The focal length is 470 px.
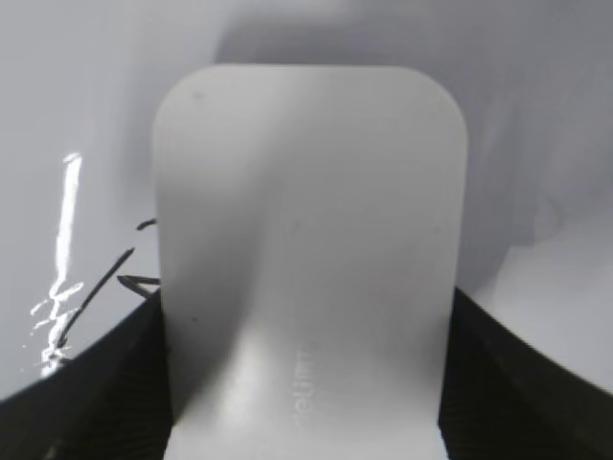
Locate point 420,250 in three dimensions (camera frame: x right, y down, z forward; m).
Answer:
(0.023, 0.008, 0.097)

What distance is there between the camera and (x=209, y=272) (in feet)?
0.322

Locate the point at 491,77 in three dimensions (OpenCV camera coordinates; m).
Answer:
(0.042, -0.031, 0.109)

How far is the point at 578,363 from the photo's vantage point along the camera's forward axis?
13.1cm

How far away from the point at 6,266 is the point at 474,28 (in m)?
0.153

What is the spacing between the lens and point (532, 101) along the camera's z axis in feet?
0.359

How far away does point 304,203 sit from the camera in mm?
95

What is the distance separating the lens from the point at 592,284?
0.123 metres

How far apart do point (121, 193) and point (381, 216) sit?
7.9cm

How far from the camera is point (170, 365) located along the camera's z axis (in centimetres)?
10.2

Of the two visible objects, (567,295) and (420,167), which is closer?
(420,167)

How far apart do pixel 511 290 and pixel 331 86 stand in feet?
0.253

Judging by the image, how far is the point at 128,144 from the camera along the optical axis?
12.9cm

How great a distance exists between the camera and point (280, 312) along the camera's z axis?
10.0 cm

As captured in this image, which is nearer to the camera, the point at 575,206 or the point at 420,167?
the point at 420,167

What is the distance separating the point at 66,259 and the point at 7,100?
0.160ft

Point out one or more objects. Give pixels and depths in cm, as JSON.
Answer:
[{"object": "eraser", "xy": [306, 249], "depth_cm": 9.7}]

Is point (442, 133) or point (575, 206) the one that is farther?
point (575, 206)
